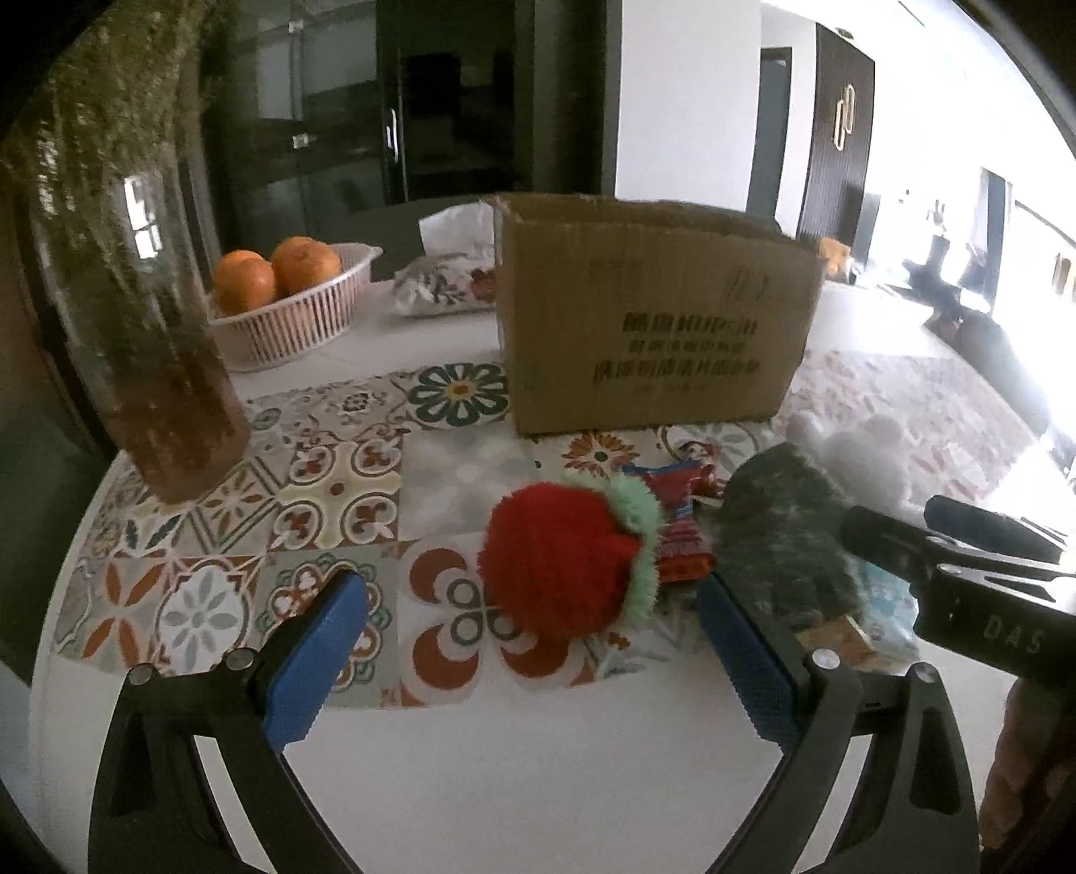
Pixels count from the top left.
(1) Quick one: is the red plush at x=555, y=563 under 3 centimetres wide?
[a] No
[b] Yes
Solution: [a]
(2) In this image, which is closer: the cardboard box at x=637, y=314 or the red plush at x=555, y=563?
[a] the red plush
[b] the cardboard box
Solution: [a]
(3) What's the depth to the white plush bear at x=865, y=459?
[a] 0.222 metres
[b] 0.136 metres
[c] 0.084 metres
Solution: [a]
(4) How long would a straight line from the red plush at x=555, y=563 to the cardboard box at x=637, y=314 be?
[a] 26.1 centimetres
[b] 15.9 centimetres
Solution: [b]
